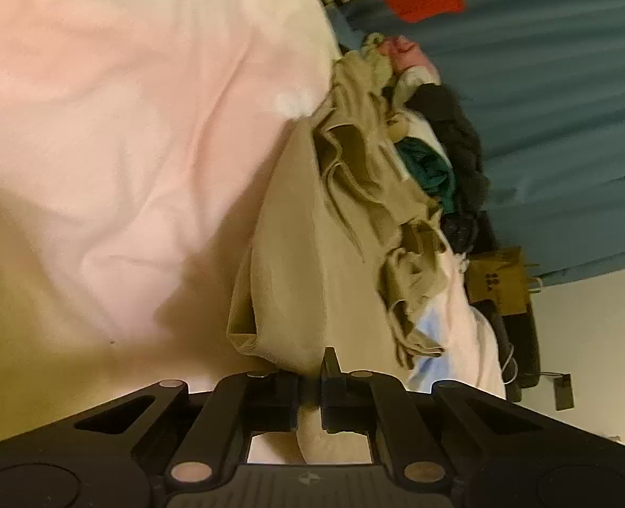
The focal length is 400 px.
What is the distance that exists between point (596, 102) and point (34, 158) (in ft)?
5.654

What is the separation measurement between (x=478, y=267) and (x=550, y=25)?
3.516 ft

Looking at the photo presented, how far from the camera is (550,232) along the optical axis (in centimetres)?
165.1

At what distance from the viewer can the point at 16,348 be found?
4.06 inches

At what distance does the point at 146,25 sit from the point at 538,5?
57.17 inches

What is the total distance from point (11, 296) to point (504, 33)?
1.546 metres

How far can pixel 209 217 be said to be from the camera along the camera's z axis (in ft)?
0.648

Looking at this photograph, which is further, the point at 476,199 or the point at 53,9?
the point at 476,199

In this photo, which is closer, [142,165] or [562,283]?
[142,165]

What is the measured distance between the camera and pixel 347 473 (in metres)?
0.060

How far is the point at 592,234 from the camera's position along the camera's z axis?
158.5 cm

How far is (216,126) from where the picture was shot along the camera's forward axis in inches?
8.51

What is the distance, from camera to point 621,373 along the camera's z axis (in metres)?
1.322

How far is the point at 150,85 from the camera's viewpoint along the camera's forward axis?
0.175 m

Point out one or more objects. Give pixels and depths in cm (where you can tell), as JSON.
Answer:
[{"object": "tan garment", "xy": [306, 263]}, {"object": "blue curtain", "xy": [600, 49], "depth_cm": 104.5}]

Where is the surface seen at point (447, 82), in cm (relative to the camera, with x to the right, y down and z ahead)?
(51.4, -65.4, 134.8)

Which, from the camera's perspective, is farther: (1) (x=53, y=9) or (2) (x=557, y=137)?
(2) (x=557, y=137)

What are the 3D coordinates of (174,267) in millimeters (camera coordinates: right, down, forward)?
(-63, 6, 172)
